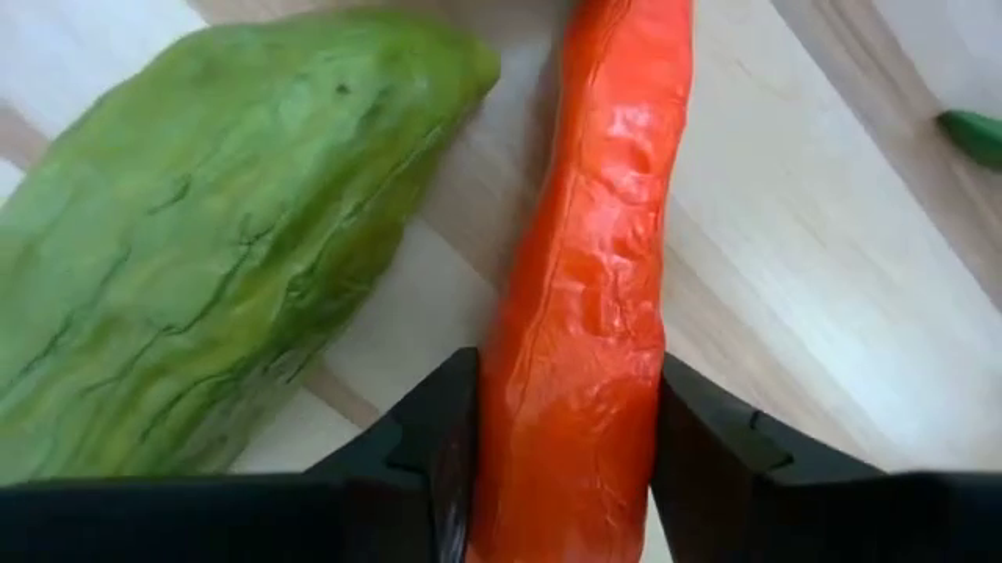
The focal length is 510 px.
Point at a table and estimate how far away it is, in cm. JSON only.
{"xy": [814, 282], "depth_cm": 13.2}
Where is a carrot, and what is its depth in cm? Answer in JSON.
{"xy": [587, 268], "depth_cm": 8.1}
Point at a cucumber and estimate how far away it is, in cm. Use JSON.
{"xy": [205, 235], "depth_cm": 6.5}
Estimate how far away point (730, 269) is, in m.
0.127
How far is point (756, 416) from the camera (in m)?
0.074
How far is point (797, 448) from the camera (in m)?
0.064
